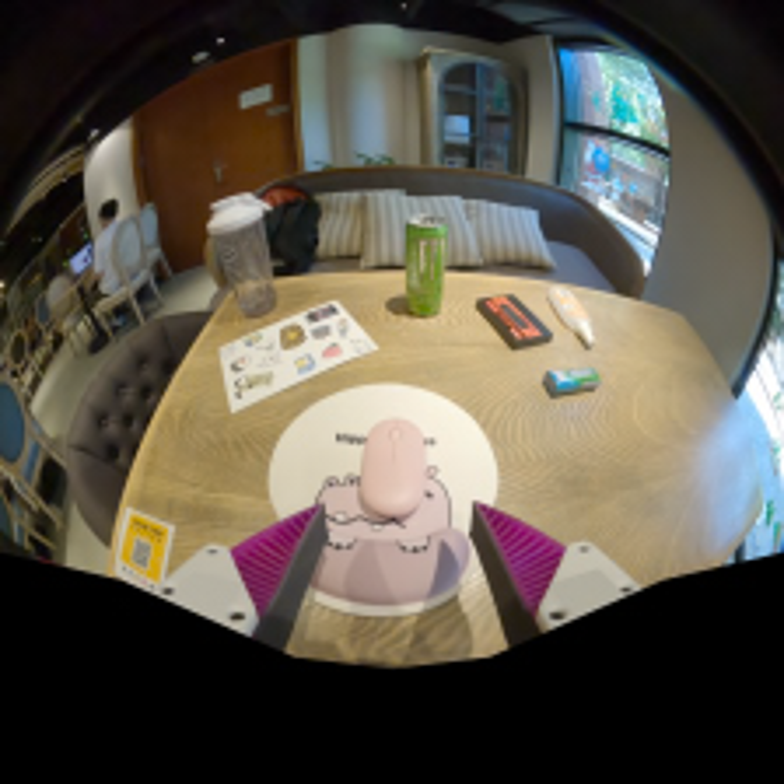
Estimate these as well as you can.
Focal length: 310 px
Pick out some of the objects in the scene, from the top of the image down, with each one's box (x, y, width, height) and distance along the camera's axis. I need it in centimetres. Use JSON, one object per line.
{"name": "striped pillow", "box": [360, 192, 123, 78], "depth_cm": 103.4}
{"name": "striped pillow", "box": [315, 192, 49, 67], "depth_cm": 114.8}
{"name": "black backpack", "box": [266, 192, 56, 84], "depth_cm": 108.6}
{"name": "clear plastic shaker bottle", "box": [206, 192, 70, 126], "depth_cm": 35.6}
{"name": "striped pillow", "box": [466, 200, 90, 70], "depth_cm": 104.2}
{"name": "green soda can", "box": [406, 214, 42, 101], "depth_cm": 36.6}
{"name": "black and red box", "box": [476, 294, 77, 56], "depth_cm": 43.8}
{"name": "white sticker sheet", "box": [220, 301, 158, 112], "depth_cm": 41.6}
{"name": "small blue green battery", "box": [542, 368, 56, 28], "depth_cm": 34.2}
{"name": "round white hippo mat", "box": [270, 385, 227, 231], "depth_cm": 32.0}
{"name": "pink computer mouse", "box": [360, 420, 67, 98], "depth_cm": 27.2}

